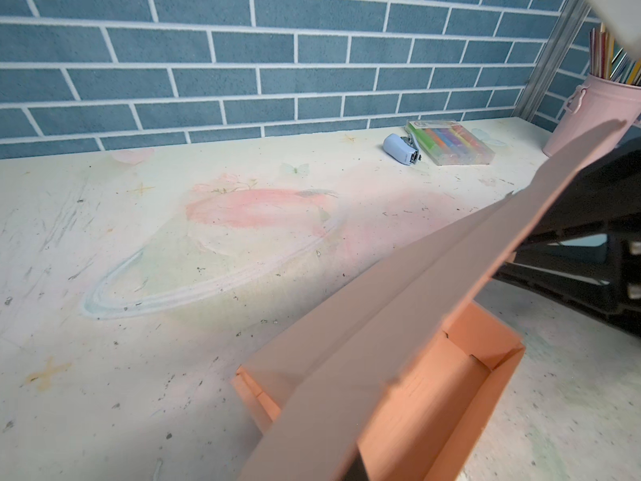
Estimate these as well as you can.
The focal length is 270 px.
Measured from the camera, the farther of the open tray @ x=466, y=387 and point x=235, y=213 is point x=235, y=213.
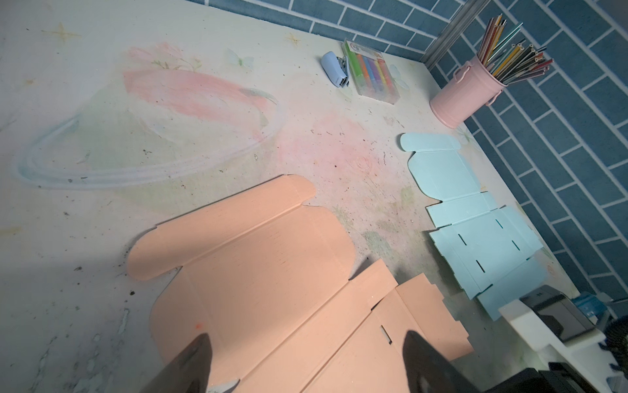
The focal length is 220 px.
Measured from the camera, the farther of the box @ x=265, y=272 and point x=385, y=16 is point x=385, y=16.
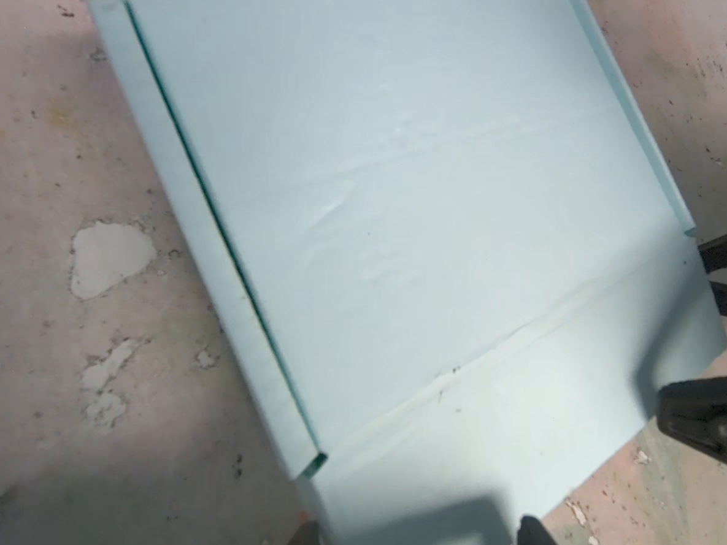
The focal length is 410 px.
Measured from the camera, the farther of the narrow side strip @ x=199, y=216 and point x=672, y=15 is point x=672, y=15.
